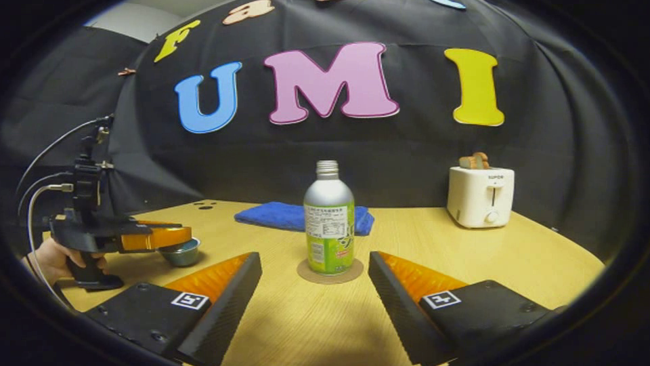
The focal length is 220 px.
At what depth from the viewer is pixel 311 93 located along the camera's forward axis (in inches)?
22.37

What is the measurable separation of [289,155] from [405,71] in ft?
1.464

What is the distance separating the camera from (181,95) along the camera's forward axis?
0.628m

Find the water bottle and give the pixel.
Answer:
[329, 218]

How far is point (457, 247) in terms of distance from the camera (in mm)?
330

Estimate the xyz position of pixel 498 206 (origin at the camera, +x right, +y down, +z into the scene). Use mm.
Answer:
(367, 58, 342)

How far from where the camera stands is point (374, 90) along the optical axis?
527 mm

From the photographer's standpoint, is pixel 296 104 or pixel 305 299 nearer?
pixel 305 299

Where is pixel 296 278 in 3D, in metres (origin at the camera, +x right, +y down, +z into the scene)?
(-0.041, 0.159, 0.287)

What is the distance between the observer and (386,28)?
0.458 metres

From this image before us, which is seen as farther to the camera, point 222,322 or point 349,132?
point 349,132

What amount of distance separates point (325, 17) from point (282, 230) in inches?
28.49

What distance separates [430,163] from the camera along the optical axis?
55.8cm

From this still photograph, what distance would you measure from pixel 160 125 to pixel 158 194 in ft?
1.130

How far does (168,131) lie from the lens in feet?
2.283

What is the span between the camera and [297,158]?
64.2 centimetres

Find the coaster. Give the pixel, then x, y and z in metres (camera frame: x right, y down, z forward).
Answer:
(331, 278), at (0.011, 0.154, 0.281)

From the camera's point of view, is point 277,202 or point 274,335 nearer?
point 274,335

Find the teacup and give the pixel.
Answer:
(182,255)

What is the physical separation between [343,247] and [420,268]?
0.545ft
